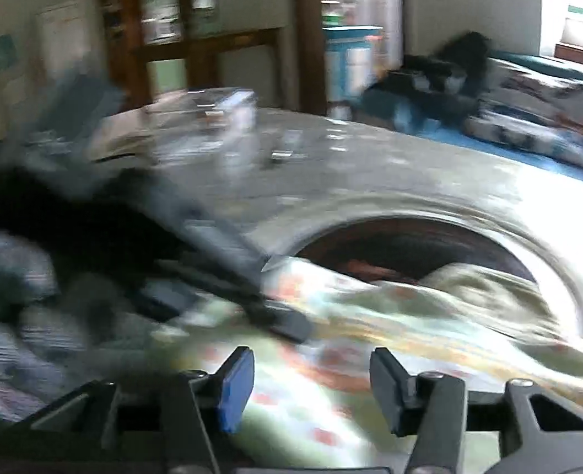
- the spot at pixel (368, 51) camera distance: 360.9cm
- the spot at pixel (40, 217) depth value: 15.9cm
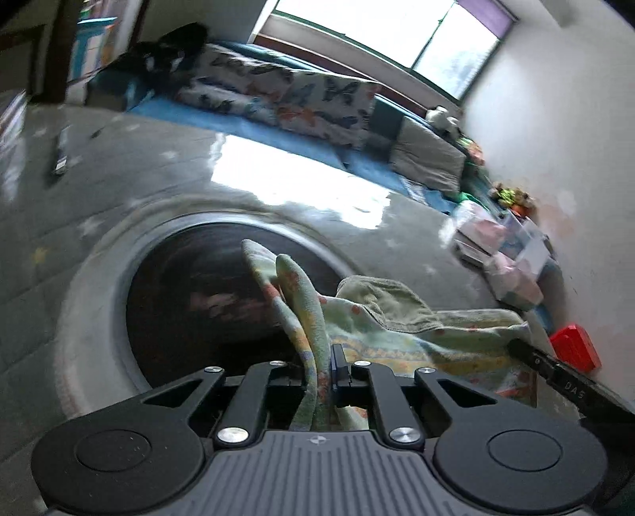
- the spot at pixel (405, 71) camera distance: 225.3cm
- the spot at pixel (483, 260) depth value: 54.1cm
